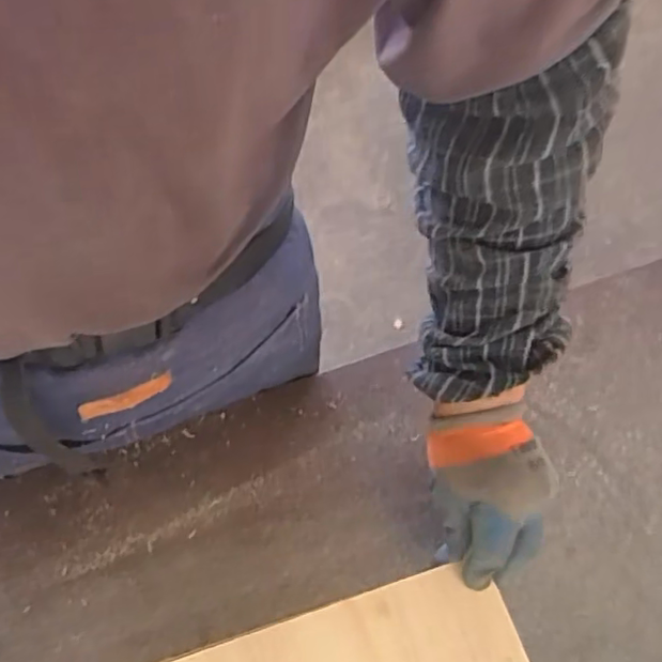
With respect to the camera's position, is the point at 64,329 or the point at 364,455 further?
the point at 364,455

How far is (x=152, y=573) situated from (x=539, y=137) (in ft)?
1.31

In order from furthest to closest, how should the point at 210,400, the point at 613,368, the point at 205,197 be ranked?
the point at 613,368
the point at 210,400
the point at 205,197

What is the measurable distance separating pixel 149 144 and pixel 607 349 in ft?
1.79

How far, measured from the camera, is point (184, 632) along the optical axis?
462mm

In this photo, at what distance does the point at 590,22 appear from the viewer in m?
0.37

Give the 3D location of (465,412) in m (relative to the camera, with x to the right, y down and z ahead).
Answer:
(0.098, 0.066, 0.498)

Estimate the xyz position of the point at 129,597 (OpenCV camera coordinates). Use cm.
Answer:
(-16.3, 21.7, 46.7)

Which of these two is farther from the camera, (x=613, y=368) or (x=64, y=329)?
(x=613, y=368)

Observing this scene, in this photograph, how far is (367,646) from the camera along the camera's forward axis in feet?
1.52

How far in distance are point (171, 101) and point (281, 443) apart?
0.36 meters

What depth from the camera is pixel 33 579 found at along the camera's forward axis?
45.2cm

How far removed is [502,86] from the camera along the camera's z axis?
0.38 metres

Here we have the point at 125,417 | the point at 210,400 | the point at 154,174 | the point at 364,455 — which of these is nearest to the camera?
the point at 154,174

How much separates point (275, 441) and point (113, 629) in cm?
21.3

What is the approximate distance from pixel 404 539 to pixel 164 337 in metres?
0.29

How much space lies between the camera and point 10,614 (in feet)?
1.45

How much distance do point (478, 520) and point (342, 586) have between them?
0.405ft

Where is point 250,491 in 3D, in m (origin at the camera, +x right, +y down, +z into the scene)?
(-0.070, 0.141, 0.532)

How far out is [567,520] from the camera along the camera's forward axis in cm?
57.6

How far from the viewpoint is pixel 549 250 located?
44.1cm

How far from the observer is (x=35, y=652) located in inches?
16.84
